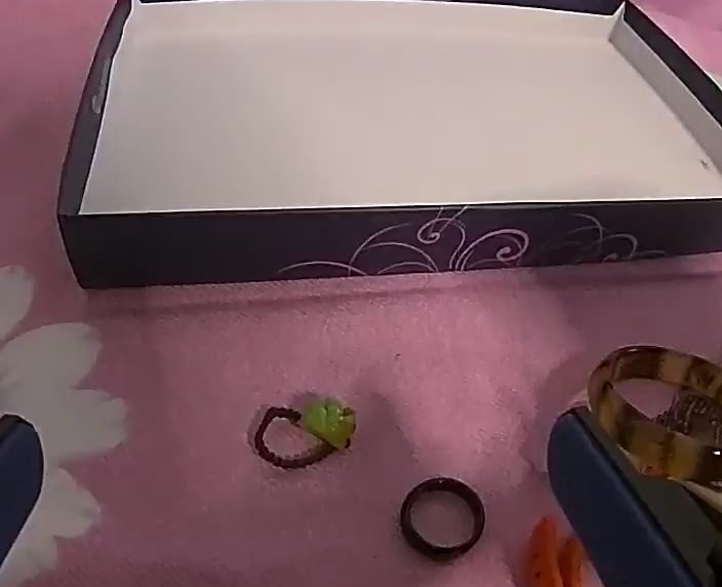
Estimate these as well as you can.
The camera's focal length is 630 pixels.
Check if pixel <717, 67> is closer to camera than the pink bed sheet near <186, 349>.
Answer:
no
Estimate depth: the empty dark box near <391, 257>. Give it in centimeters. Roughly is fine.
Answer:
20
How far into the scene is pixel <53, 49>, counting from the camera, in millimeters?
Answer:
271
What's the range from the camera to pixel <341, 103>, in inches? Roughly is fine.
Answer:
11
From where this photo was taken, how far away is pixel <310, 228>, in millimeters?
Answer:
185
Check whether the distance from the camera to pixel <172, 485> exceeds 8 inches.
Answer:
no
